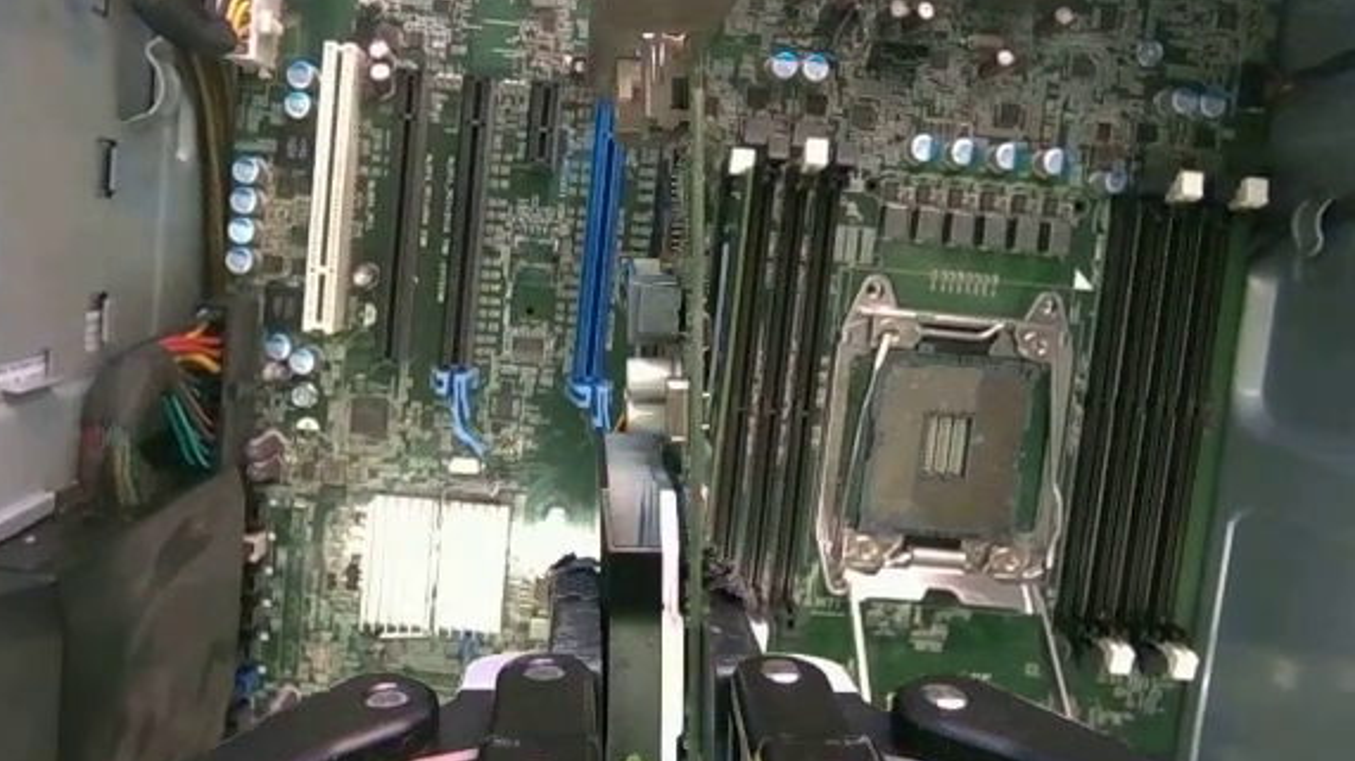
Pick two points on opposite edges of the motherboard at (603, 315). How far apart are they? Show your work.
Real size ≈ 30.7 cm
Edge pixels: (261, 299), (1230, 345)
Apparent size = √((1230 - 261)² + (345 - 299)²) = 970 px
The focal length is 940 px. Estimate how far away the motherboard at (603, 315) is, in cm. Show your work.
Depth = focal length × real size / apparent size = 940 × 30.7 / 970 = 29.8 cm
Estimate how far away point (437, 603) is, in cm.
29.5
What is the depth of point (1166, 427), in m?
0.297
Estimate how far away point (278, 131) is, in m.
0.286
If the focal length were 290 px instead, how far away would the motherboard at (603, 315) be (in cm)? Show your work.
Depth = focal length × real size / apparent size = 290 × 30.7 / 970 = 9.2 cm
